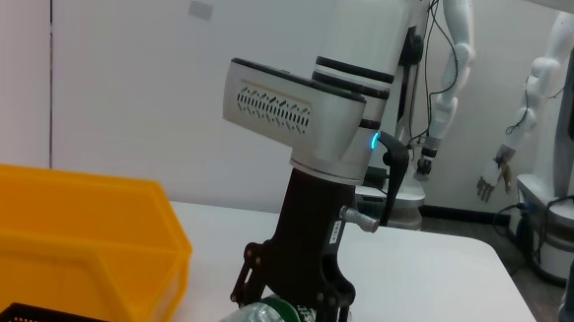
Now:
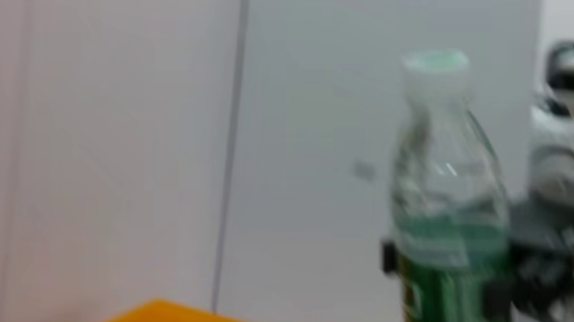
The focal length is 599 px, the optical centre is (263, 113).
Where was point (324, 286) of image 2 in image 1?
[175, 140]
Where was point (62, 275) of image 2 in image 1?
out of view
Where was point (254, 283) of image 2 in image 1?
[102, 144]
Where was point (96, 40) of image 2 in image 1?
out of view
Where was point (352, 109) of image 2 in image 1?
out of view
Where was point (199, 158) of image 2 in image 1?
[20, 15]
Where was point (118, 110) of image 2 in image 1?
out of view
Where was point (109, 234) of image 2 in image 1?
out of view
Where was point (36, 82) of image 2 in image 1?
out of view
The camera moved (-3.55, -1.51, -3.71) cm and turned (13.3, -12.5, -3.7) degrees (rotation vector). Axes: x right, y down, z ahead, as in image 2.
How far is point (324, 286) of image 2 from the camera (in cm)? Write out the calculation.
In image 1: (175, 140)
Lens distortion: small
Corrected for the turn = (175, 140) rotated by (-13.3, 12.5, 3.7) degrees = (300, 281)
Shift in x = 300 - 324 = -24 px
Pixels from centre = 300 - 263 = 37 px
Depth = (focal length * move right - pixels from centre * move ahead) / shift = (599 * (-3.55) - 37 * (-3.71)) / (-24) = (-2126.45 - (-137.27)) / (-24) = -1989.18 / (-24) = 82.9 cm
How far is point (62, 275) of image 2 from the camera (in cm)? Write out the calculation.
In image 1: out of view, so can't triangulate
Depth by eye ~ 58.9 cm
